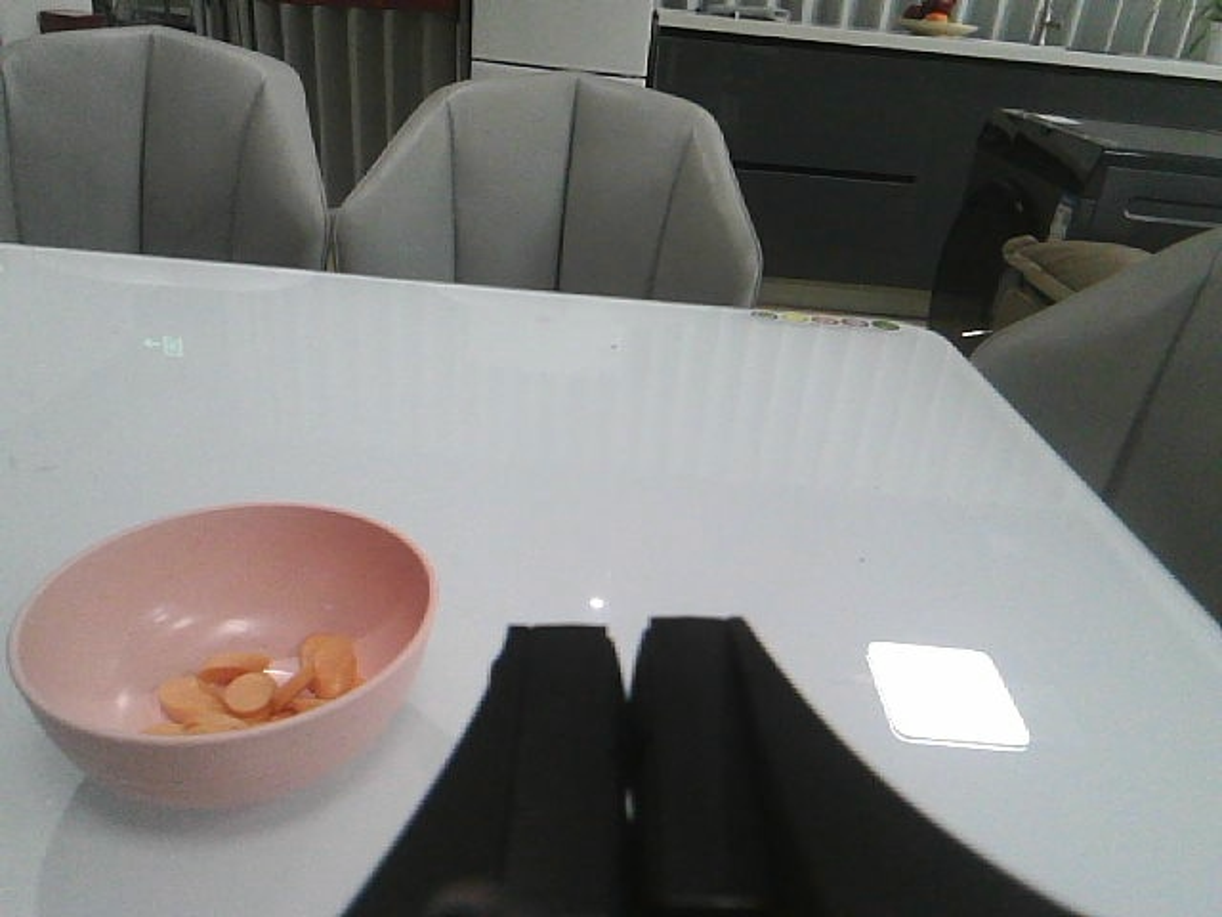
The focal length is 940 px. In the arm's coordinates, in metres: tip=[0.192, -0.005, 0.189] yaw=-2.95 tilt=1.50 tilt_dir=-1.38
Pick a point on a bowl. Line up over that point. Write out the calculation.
Bowl: at (188, 587)
Spot straight below the gripper: (629, 694)
Gap right in the picture ≈ -0.157 m
Gap up in the picture ≈ 0.210 m
Picture right, in the arm's axes = (cos(yaw), sin(yaw)) = (cos(-2.95), sin(-2.95)) = (-0.982, -0.190)
Picture up, in the arm's axes = (-sin(yaw), cos(yaw)) = (0.190, -0.982)
Move = gap right × picture right + gap up × picture up = -0.157 × (-0.982, -0.190) + 0.210 × (0.190, -0.982) = (0.194, -0.176) m
Goal = tip + move = (0.192, -0.005) + (0.194, -0.176) = (0.386, -0.181) m
Distance to move = √(0.194² + (-0.176)²) = 0.262 m
Already lined up (within 0.02 m)? 0.262 ≥ 0.02, so no
